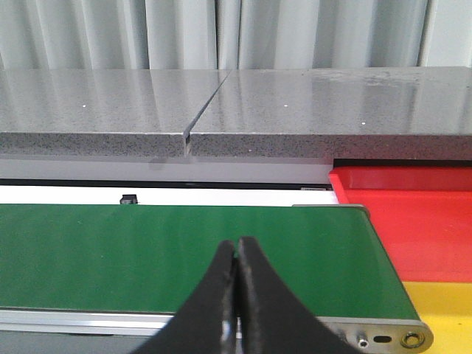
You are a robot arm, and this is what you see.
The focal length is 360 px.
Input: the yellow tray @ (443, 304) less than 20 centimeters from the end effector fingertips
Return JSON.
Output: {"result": false}
